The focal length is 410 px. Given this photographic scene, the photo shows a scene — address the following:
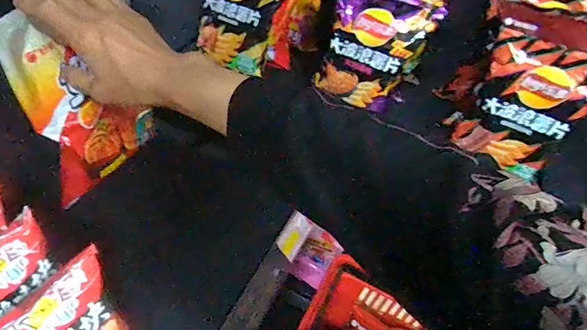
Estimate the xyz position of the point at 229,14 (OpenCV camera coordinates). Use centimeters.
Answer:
(-11.5, -25.6, 71.0)

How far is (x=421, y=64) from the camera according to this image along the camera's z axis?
821mm

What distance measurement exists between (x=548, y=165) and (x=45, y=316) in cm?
67.9

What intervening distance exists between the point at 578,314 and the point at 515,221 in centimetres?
5.4

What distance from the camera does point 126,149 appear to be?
575 mm

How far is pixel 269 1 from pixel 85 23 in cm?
40.2

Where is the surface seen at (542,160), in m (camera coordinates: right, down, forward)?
(0.351, -0.003, 0.661)

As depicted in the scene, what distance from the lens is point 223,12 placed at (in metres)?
0.71

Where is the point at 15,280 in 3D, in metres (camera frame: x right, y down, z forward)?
(-0.237, 0.098, 0.312)

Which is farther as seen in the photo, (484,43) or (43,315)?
(484,43)

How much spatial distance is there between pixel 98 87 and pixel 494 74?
0.55 meters

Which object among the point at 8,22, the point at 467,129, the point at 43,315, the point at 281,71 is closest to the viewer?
the point at 43,315

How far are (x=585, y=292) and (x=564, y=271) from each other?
0.01 metres

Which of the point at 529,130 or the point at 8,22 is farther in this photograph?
the point at 529,130

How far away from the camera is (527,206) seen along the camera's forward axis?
0.24 meters

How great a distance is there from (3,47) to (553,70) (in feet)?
2.22

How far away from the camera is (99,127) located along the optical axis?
1.676 feet

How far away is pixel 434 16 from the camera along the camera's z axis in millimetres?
662

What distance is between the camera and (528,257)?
0.23 m

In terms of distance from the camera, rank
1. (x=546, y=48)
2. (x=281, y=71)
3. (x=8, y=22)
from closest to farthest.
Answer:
(x=8, y=22)
(x=546, y=48)
(x=281, y=71)

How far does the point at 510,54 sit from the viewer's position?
636 millimetres

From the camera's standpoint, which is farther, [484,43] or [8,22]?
[484,43]

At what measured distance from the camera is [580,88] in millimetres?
617
